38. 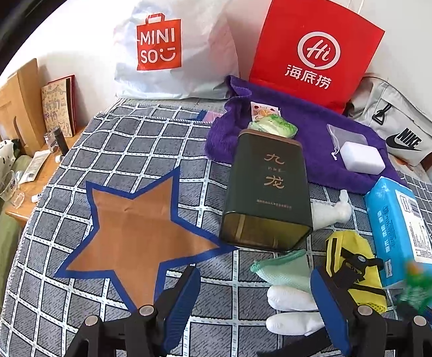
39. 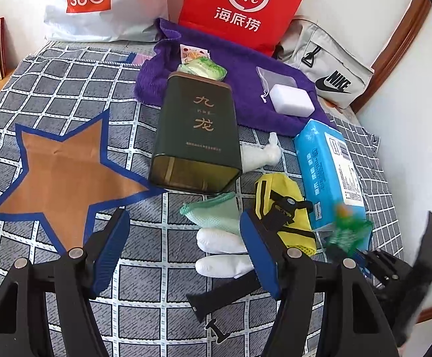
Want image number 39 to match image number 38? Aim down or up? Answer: up
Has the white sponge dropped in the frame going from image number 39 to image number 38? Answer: yes
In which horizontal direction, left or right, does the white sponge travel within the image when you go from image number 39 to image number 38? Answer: right
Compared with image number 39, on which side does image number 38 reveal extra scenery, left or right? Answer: left
